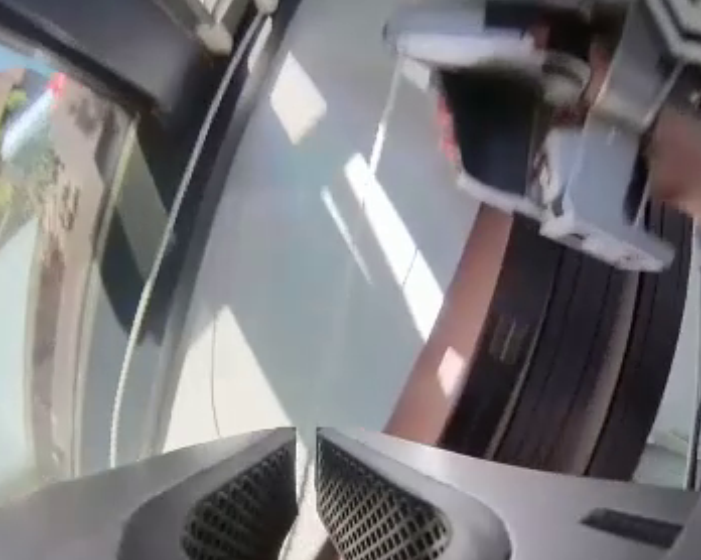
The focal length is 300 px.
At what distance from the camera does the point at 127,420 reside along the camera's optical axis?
31.4 centimetres

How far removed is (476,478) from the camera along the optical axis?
0.220 ft

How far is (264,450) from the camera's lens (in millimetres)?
84

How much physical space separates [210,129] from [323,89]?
4.71 inches

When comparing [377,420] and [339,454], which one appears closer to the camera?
[339,454]

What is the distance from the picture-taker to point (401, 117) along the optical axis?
275mm

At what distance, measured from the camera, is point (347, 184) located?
284 millimetres

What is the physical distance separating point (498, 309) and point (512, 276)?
4.0 cm

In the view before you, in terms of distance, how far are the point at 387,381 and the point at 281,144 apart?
0.261 metres

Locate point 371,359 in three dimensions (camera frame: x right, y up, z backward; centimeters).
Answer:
(2.2, -7.8, -29.6)

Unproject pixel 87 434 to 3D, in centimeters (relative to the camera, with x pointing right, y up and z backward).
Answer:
(-37.9, -23.2, -31.9)

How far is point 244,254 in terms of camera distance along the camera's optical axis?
0.974 feet

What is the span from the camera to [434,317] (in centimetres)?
29.0

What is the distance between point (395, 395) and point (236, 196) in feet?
0.855

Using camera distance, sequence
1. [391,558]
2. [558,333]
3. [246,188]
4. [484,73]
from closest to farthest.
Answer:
[391,558]
[484,73]
[246,188]
[558,333]

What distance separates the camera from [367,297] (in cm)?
29.2

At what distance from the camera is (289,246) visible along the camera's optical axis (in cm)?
29.3

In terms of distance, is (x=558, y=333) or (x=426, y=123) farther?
(x=558, y=333)

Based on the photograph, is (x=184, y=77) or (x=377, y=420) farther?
(x=377, y=420)

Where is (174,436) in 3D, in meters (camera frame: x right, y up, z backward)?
(-0.218, -0.201, -0.320)

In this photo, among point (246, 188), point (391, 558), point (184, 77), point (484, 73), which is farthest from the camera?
point (246, 188)

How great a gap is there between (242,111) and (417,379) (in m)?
0.322

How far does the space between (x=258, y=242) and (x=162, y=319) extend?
0.142 m
